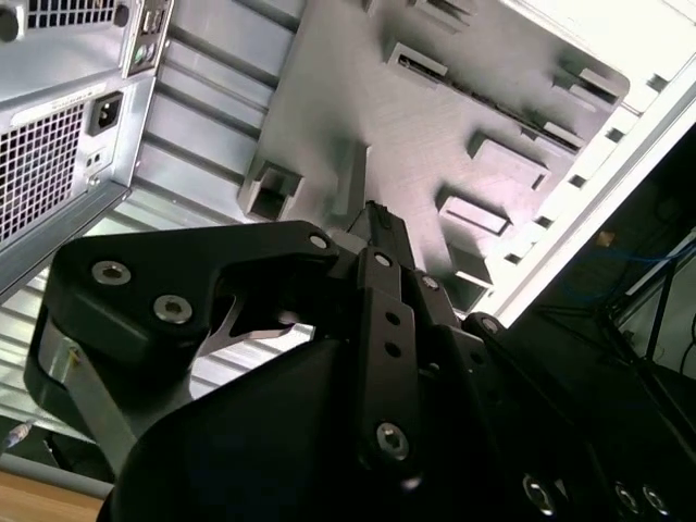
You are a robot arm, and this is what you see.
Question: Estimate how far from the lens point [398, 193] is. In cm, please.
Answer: 33.1 centimeters

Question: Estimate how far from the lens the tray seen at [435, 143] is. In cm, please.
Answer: 31.0 centimeters

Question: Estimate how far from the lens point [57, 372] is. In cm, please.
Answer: 8.0 centimeters

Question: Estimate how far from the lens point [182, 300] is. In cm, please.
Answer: 7.9 centimeters

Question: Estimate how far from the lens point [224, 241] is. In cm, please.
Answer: 9.9 centimeters

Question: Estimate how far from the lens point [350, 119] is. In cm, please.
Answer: 30.5 centimeters

